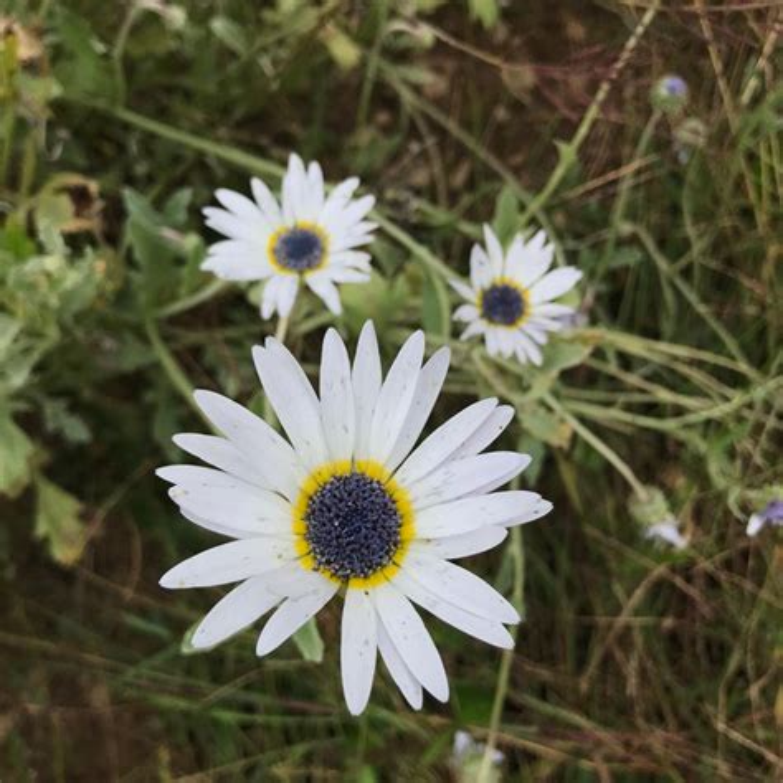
**Question:** Before I do anything, I need to know how wide the white daisy flower at pixel [351, 511] is.
**Answer:** 6.1 cm

**Question:** Edge to edge, how wide is the flower center disc at pixel [352, 526]?
**Answer:** 1.7 cm

**Question:** What's the physical length of the white petal at pixel [365, 387]?
**Answer:** 2.2 cm

